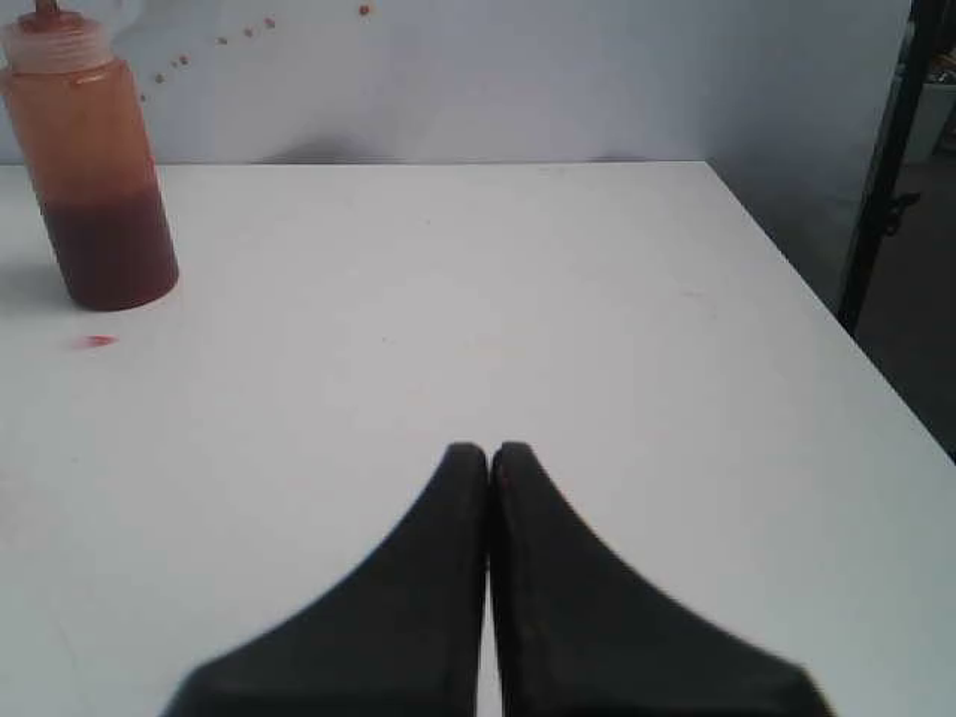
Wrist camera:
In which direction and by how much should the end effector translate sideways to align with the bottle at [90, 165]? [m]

0.205 m to the left, approximately.

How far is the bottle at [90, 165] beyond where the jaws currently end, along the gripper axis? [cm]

Around 30.5 cm forward.

